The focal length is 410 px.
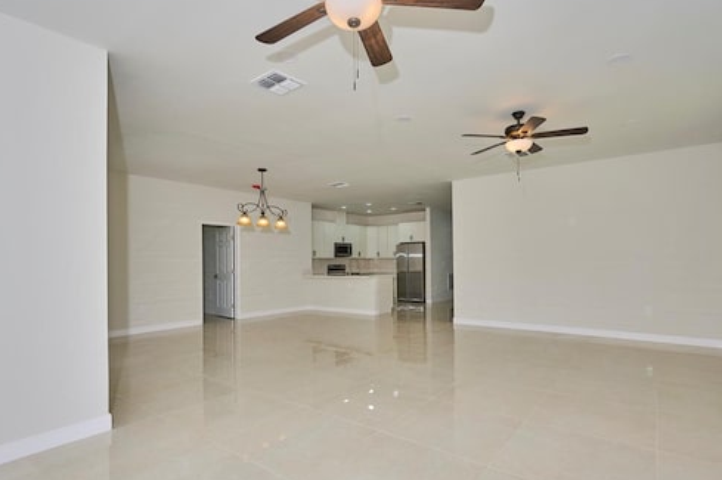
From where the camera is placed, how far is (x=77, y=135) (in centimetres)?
289

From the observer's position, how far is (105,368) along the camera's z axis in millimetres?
2913

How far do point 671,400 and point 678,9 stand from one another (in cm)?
301

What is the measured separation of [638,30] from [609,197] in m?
4.00

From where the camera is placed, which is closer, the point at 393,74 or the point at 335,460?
the point at 335,460

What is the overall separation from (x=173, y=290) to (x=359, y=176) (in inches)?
160

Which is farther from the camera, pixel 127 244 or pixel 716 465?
pixel 127 244

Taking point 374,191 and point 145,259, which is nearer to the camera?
point 145,259

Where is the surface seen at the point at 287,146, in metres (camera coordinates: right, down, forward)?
(-0.97, -1.22, 5.49)

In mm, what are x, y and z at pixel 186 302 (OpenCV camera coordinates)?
(-3334, 1204, 7846)

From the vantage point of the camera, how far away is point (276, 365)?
4789mm

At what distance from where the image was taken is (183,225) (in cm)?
791

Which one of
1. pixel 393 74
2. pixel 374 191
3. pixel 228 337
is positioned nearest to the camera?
pixel 393 74

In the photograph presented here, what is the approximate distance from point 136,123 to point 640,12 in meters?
4.64

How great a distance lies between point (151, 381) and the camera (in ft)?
13.7

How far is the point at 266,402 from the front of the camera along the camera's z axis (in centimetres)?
350

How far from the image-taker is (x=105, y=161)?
120 inches

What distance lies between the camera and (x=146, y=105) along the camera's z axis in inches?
160

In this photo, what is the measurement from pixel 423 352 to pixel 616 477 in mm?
3213

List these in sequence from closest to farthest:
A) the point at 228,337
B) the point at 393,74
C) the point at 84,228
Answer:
the point at 84,228 < the point at 393,74 < the point at 228,337

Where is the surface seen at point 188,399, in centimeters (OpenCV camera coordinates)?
(-154, 143, 361)

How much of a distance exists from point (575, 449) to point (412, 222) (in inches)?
380

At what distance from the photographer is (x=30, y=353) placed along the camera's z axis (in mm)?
2607
